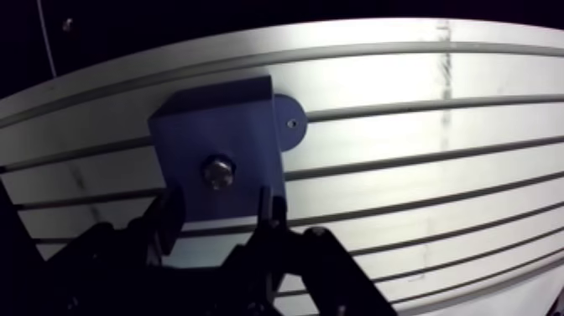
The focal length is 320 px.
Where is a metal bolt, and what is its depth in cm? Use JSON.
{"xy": [218, 168], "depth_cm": 18.2}
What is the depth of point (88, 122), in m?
0.24
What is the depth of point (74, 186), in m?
0.27
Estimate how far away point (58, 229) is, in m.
0.30
